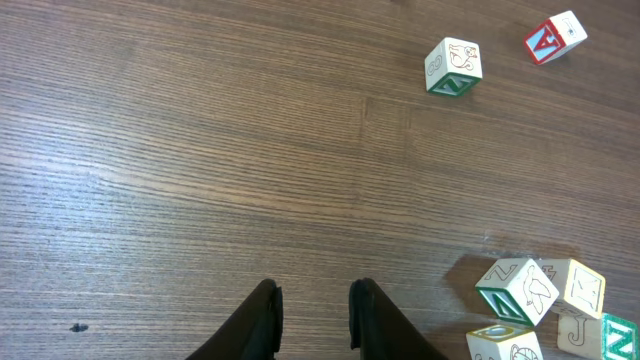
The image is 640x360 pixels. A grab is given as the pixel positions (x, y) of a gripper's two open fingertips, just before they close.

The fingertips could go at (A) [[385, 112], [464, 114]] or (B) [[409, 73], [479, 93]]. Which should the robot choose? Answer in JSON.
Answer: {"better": "B", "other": "misses"}

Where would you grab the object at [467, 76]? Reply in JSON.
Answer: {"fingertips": [[409, 44], [472, 114]]}

